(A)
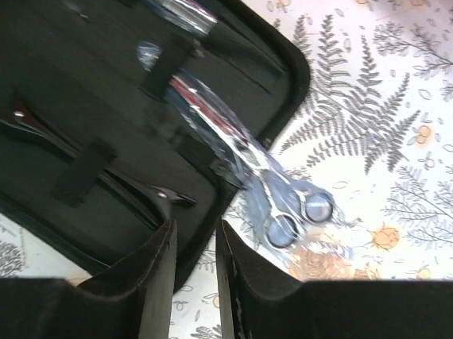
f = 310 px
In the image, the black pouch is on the left.
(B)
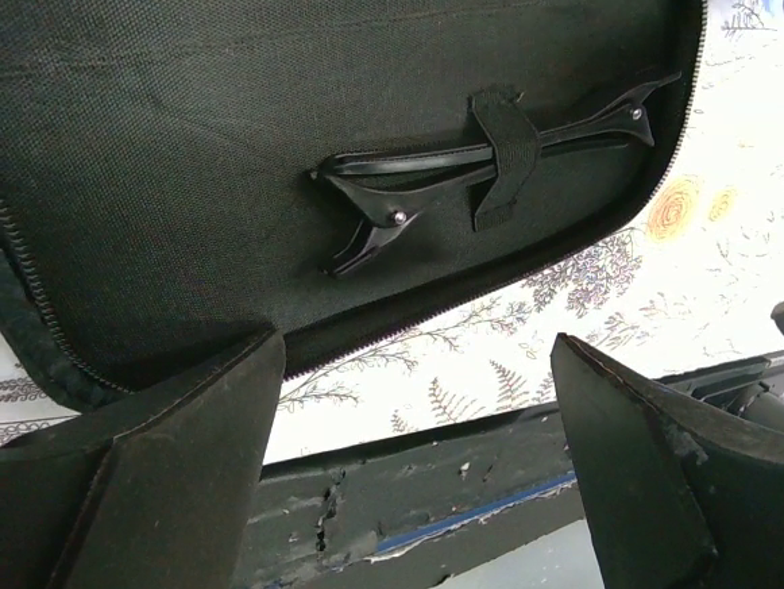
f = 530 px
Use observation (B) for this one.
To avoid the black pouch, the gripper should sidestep right.
